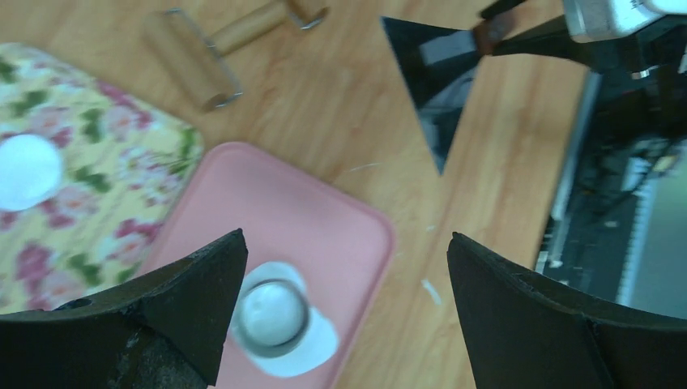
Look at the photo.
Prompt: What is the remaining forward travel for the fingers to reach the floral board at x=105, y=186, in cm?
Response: The remaining forward travel before the fingers are even with the floral board at x=105, y=186 is 14.2cm.

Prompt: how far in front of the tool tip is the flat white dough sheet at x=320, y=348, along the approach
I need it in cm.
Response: The approach-axis offset between the TCP and the flat white dough sheet at x=320, y=348 is 2.6cm.

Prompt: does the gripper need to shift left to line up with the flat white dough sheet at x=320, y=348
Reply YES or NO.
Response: YES

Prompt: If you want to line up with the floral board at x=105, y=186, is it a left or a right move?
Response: In this image, the floral board at x=105, y=186 sits on the gripper's left.

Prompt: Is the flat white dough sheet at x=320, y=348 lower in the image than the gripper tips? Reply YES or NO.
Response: YES.

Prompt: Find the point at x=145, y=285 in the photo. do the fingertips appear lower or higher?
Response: In the photo, the fingertips appear higher than the point at x=145, y=285.

